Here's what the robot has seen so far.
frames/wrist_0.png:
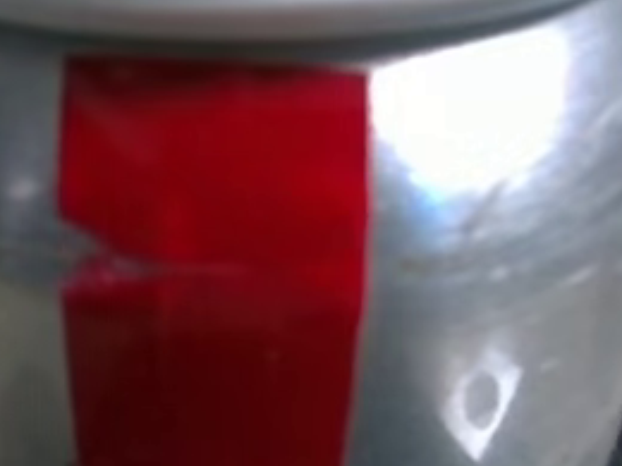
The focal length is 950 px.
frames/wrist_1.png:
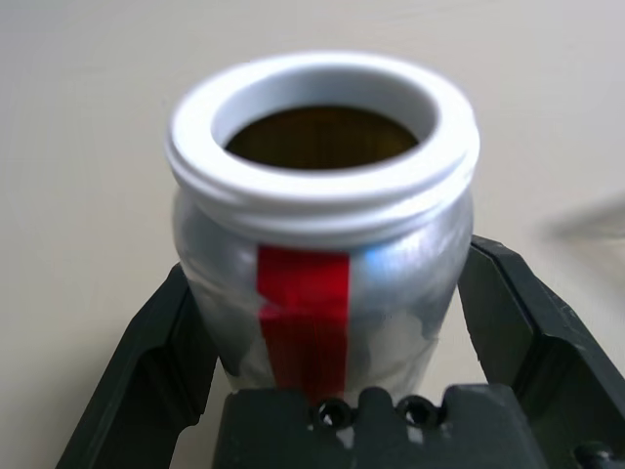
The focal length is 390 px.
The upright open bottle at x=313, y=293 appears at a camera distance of 6.5 centimeters.
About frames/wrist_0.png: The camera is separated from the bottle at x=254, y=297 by 5.4 centimeters.
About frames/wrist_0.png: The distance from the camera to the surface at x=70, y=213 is 5.3 centimeters.
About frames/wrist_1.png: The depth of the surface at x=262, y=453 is 5.7 centimeters.
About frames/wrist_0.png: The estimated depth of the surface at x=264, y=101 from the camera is 5.4 centimeters.
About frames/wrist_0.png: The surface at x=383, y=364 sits 5.8 centimeters from the camera.
